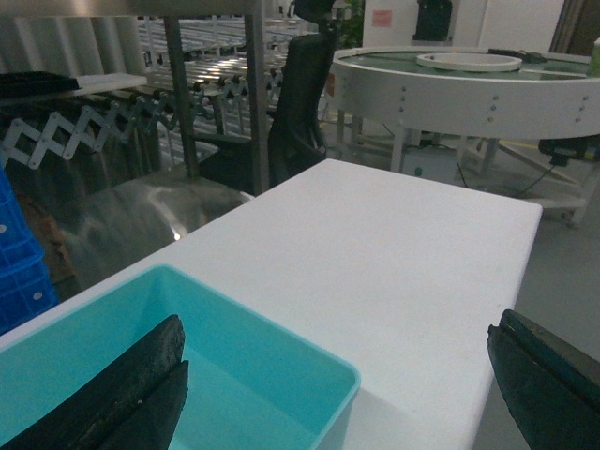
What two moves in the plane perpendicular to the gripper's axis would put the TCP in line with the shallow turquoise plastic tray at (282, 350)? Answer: Left 3.0 centimetres; down 16.5 centimetres.
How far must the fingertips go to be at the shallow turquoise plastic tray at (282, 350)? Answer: 22.0 centimetres.
